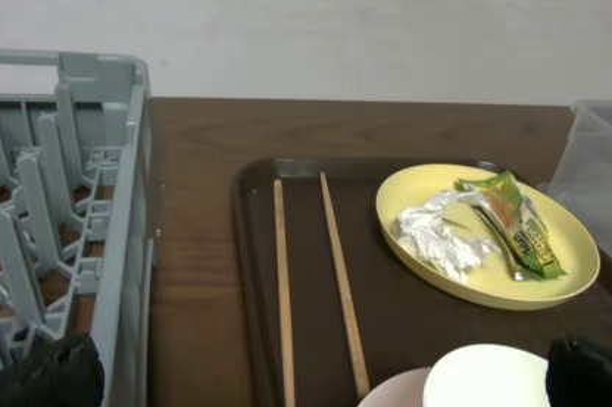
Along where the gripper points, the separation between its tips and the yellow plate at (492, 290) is 221 mm.
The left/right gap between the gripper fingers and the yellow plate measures 128 mm to the right.
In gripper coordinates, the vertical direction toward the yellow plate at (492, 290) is down.
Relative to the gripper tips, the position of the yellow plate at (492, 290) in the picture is higher.
